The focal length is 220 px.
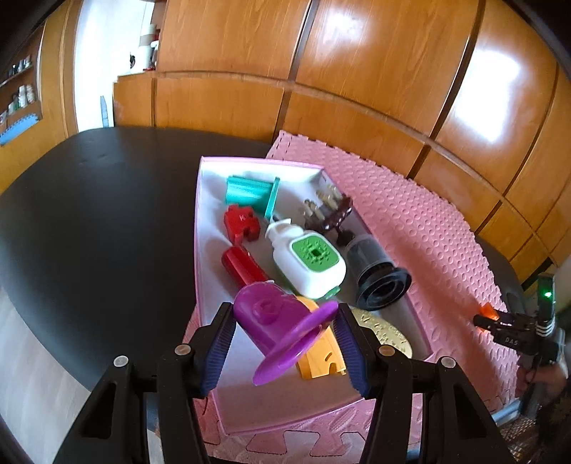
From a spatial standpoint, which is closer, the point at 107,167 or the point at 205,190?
the point at 205,190

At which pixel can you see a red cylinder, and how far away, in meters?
(243, 266), 0.176 meters

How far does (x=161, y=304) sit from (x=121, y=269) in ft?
0.236

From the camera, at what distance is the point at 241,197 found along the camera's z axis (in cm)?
23.4

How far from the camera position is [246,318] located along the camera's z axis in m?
0.105

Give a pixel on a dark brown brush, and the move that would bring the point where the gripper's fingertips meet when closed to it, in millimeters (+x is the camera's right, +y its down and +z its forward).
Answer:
(334,214), offset (51, -69, 83)

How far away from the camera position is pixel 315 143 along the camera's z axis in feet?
1.578

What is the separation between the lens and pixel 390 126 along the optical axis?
434 mm

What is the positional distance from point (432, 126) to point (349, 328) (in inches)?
22.85

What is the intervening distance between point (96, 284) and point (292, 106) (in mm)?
520

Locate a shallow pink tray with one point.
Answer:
[200,250]

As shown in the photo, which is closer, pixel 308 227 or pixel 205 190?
pixel 308 227

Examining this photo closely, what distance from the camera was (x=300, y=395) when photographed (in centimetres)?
13.7

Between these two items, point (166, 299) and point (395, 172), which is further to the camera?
point (395, 172)

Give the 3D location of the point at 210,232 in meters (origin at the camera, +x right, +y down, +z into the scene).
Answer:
(-0.076, -0.018, 0.218)

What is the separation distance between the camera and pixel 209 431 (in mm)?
106

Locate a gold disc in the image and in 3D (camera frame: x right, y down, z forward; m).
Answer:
[385,336], at (0.084, 0.071, 0.157)

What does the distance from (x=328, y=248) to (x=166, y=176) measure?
12.04 inches

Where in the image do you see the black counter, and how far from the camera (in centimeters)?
[100,214], 24.0 centimeters

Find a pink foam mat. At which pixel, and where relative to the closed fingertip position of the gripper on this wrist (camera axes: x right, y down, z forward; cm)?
(421, 228), offset (26.2, -7.3, 22.8)

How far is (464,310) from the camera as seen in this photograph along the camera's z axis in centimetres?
24.9

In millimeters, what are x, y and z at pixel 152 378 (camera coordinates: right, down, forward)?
(-49, 49, 61)

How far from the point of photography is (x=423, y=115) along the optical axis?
38.7cm
